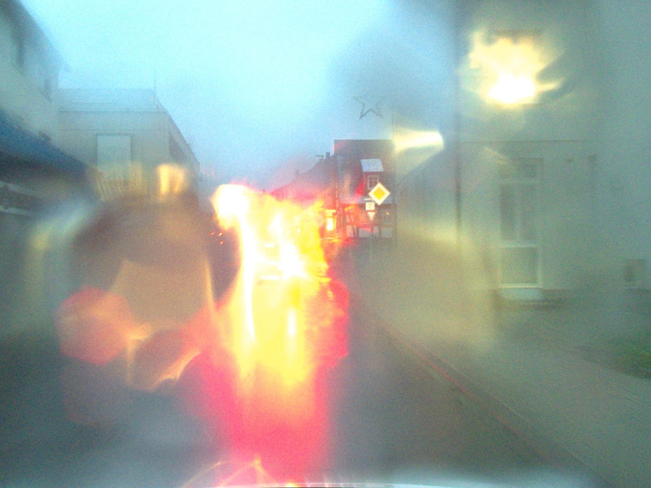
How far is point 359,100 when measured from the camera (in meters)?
23.7

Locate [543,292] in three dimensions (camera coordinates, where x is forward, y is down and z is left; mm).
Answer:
(14134, 980, -4638)

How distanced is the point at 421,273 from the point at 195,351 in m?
9.79

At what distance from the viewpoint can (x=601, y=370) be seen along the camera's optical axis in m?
7.19

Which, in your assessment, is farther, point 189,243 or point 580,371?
point 189,243

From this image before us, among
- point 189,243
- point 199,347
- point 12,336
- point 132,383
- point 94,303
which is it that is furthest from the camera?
point 189,243

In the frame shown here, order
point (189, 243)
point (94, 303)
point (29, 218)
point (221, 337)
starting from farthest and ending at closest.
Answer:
point (189, 243) → point (29, 218) → point (94, 303) → point (221, 337)

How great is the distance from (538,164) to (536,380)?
8.20 metres

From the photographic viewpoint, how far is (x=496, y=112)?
14.0 metres

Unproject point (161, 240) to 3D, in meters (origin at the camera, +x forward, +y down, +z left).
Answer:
(48.27, -0.25, 12.11)

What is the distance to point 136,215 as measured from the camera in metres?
53.3

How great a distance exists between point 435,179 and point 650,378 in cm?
780

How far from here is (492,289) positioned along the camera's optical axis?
46.0ft

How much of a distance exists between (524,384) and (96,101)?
54678 mm

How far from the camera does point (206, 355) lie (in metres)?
8.31

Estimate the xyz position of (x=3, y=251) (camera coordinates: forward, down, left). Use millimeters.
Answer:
(20024, 208, 9926)

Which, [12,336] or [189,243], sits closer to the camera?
[12,336]

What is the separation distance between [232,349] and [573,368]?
425 cm

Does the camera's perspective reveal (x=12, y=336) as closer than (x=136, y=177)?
Yes

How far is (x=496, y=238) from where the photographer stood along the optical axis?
14.0 metres

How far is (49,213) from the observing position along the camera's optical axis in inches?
954

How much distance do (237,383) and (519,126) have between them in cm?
943

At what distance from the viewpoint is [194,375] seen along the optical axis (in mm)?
7380
